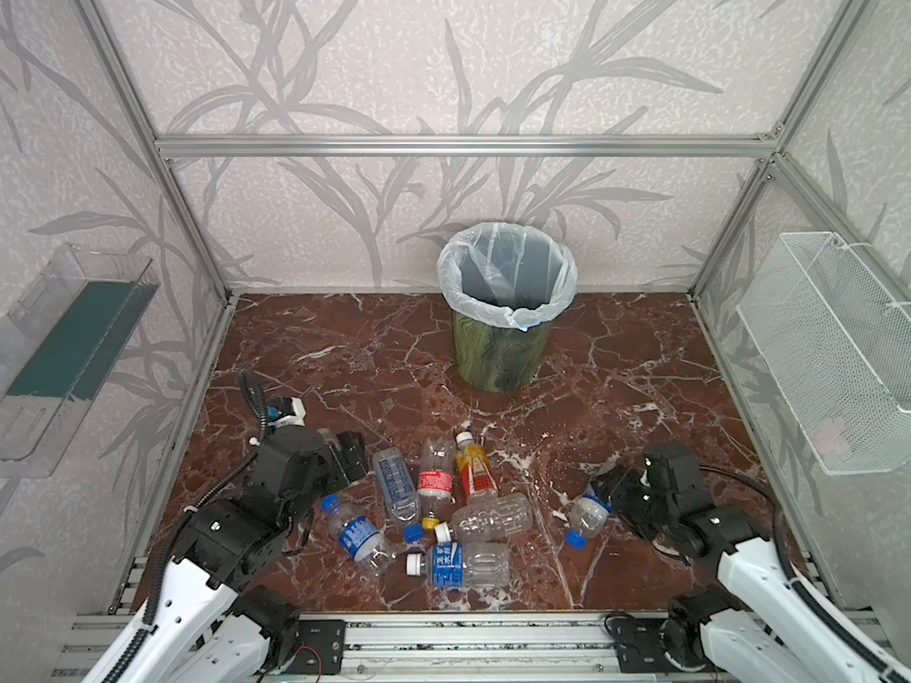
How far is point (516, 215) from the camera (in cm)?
112.9
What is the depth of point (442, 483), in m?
0.87
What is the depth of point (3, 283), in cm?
65.8
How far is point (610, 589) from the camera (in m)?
0.81
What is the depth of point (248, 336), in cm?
115.4
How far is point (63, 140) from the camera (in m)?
0.76
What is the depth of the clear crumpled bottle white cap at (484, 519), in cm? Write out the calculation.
Opposite edges: (435, 527), (534, 511)
Actual size ~ 16.8 cm
Apparent size = sqrt((534 - 435)**2 + (527 - 511)**2) = 100 px
Focal length ~ 500 px
Depth = focal length * actual size / apparent size = 500 * 16.8 / 100 = 84.0 cm
